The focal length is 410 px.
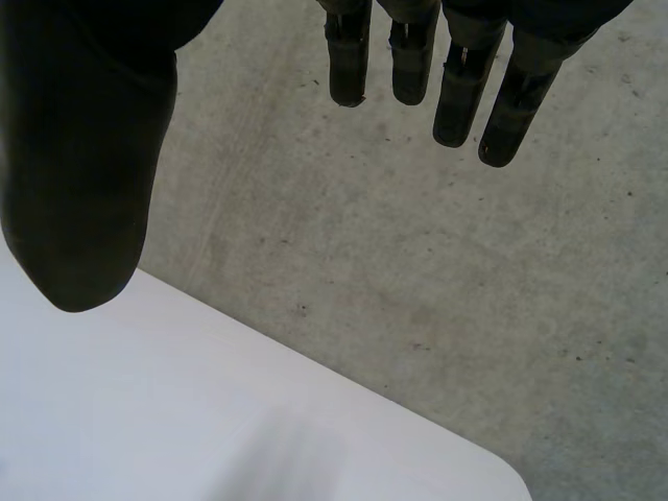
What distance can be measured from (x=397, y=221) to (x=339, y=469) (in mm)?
368

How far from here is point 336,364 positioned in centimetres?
71.7

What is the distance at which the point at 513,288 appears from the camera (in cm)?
65.1

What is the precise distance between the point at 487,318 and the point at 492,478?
237 mm

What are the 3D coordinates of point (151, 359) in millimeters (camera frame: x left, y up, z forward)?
(232, -147, 533)

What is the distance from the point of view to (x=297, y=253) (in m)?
0.702

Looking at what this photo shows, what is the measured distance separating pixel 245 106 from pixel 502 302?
0.527 metres

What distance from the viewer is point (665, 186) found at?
0.596 m

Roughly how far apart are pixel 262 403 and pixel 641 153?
64.7cm

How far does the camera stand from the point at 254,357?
648 mm

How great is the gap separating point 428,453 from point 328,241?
357 mm

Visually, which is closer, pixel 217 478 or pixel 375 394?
pixel 217 478

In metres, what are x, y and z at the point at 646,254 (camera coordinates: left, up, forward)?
(-0.477, -0.011, 0.613)

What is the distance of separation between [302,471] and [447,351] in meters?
0.327

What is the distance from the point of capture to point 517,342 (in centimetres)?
66.2

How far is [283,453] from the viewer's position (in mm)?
475

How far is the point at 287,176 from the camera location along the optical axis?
2.257 feet

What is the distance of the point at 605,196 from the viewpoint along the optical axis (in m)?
0.611

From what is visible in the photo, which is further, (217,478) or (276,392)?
(276,392)

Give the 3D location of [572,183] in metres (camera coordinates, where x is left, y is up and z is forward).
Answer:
(-0.365, 0.096, 0.616)
